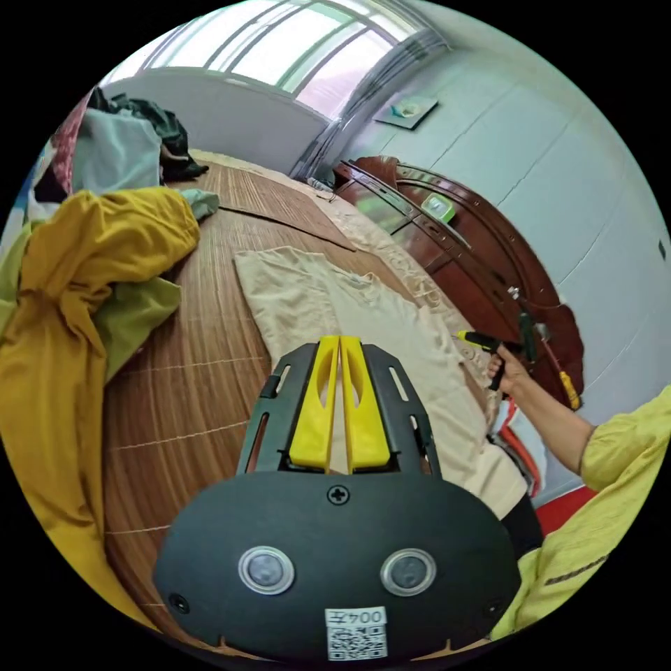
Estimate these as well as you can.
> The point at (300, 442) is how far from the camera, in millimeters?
About 66 mm.
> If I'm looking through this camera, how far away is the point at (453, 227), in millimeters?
About 1202 mm.
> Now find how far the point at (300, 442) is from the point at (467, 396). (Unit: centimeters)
About 78.8 cm.
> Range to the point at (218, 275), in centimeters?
About 32.9 cm.
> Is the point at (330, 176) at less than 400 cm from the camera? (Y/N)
Y.
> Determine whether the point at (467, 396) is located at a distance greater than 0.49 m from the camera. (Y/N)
Y.
